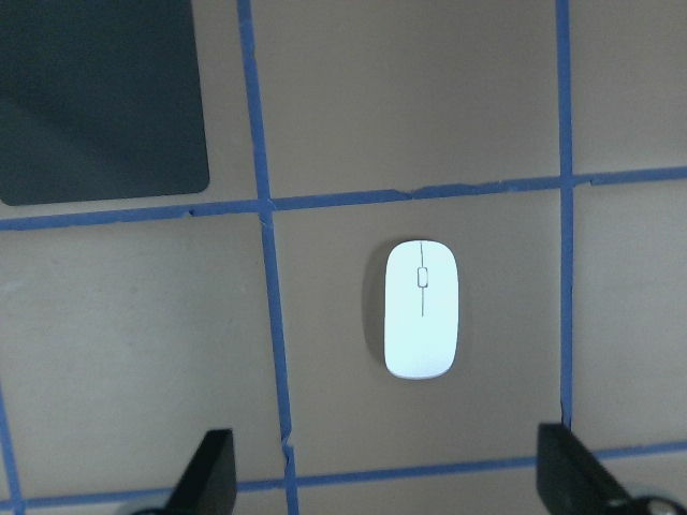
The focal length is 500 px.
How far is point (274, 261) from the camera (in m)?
0.402
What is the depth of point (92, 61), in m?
0.371
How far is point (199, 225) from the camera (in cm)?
39.6
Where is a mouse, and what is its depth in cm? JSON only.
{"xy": [421, 281], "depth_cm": 38.7}
